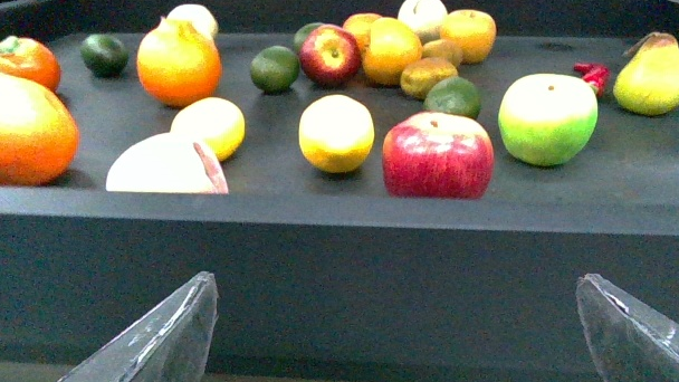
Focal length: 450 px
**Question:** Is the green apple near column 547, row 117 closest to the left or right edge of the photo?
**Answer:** Right.

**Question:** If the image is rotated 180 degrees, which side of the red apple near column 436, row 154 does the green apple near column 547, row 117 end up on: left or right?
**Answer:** Left.

